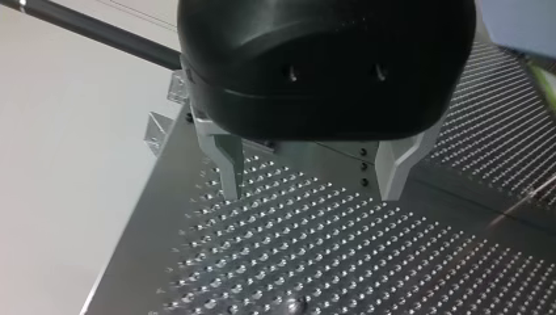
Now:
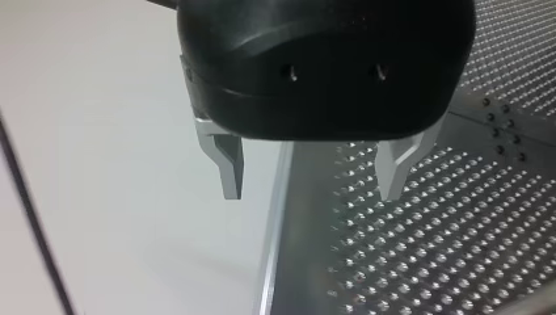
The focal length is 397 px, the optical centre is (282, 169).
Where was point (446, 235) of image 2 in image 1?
[290, 259]
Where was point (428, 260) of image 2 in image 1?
[266, 282]
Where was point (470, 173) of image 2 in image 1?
[330, 203]
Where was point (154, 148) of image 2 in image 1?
[1, 162]
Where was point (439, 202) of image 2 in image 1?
[292, 228]
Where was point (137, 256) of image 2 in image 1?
out of view
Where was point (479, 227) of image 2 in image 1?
[326, 253]
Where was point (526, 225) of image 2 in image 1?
[374, 252]
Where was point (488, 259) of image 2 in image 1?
[328, 283]
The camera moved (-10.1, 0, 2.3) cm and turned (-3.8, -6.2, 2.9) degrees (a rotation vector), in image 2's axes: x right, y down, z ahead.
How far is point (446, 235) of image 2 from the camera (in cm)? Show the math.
In image 1: (290, 259)
Lens distortion: small
Corrected for the turn = (290, 259) rotated by (3.8, 6.2, -2.9) degrees = (337, 231)
Shift in x = 337 - 446 = -109 px
Pixels from centre = 337 - 282 = 55 px
Depth = (focal length * move right - pixels from centre * move ahead) / shift = (397 * (-10.1) - 55 * 2.3) / (-109) = (-4009.7 - 126.5) / (-109) = -4136.2 / (-109) = 37.9 cm
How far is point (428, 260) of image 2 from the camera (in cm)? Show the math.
In image 1: (266, 282)
Lens distortion: small
Corrected for the turn = (266, 282) rotated by (3.8, 6.2, -2.9) degrees = (314, 254)
Shift in x = 314 - 428 = -114 px
Pixels from centre = 314 - 282 = 32 px
Depth = (focal length * move right - pixels from centre * move ahead) / shift = (397 * (-10.1) - 32 * 2.3) / (-114) = (-4009.7 - 73.6) / (-114) = -4083.3 / (-114) = 35.8 cm
